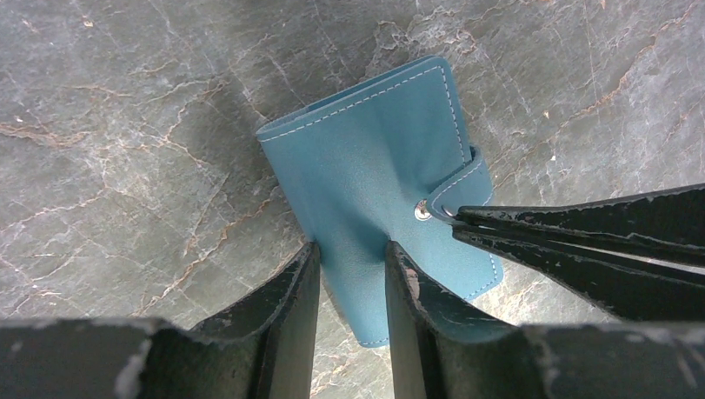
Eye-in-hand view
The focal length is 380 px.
Q: I'd like to know the distance between the surface at (667, 72) and the surface at (184, 191). Give it in mm. A rough figure will do. Leave out the unit.
A: 255
Q: Please determine how far apart the surface at (572, 309) and the surface at (351, 62) are. Give it in mm. A rough figure will do. Leave out the unit.
A: 206
Q: Looking at this photo, what's the depth of the surface at (667, 72)? Give it in mm. A rough figure will do. Leave out the unit.
A: 206
Q: Work out whether the surface at (677, 254) or the surface at (184, 191) is the more distant one.
A: surface at (184, 191)
Q: Say the depth of the surface at (351, 62). Give it in mm. A rough figure will do. Leave out the unit.
A: 145
Q: Need depth of the surface at (338, 389) from the camera. Give it in mm. A rough figure will do. Leave out the unit.
A: 187
